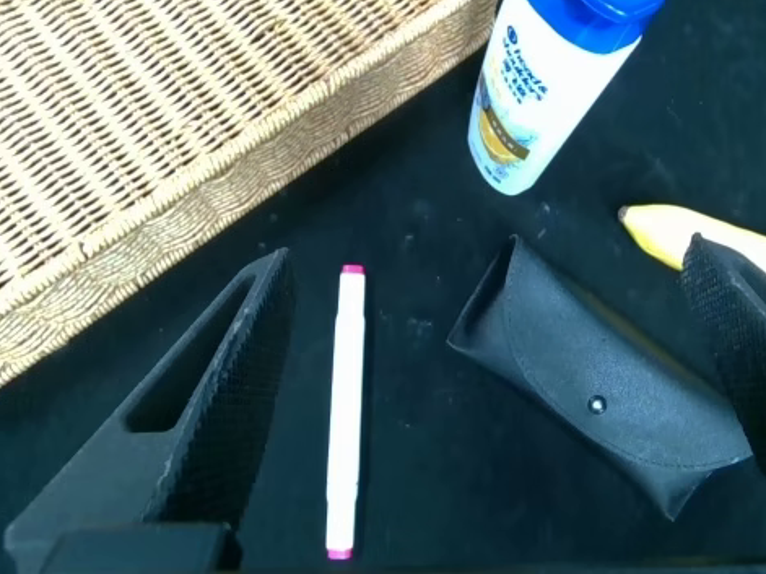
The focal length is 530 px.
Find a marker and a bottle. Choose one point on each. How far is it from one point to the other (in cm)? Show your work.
Marker: at (343, 407), depth: about 28.1 cm
Bottle: at (547, 78), depth: about 20.5 cm
Gap across the image: about 17.4 cm
Depth gap = 28.1 - 20.5 = 7.6 cm
Distance = sqrt(gap across the image^2 + depth gap^2) = sqrt(17.4^2 + 7.6^2) = 19.0 cm
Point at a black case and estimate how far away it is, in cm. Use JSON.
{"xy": [612, 379], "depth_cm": 27.1}
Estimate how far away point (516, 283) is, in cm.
27.5
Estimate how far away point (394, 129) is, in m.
0.323
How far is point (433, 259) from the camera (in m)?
0.310
